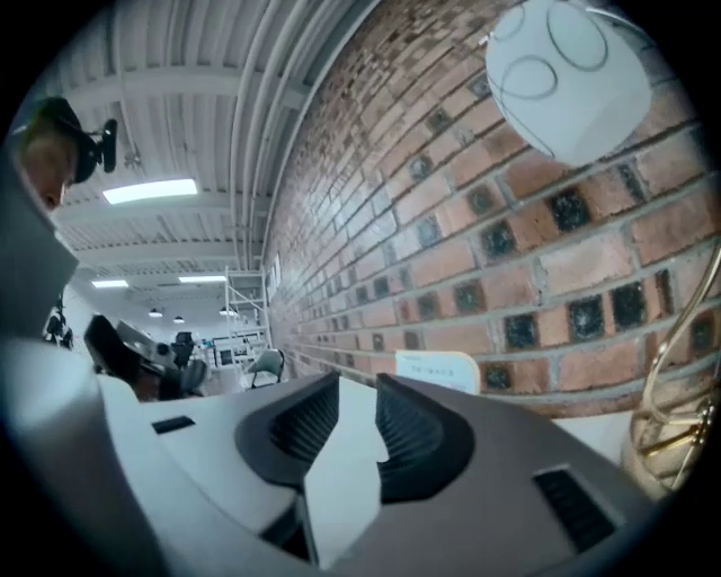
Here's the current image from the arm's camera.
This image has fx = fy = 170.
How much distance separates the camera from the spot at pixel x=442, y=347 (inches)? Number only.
10.4
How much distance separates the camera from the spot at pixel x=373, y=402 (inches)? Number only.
12.1
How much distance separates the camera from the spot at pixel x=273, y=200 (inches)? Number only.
71.1
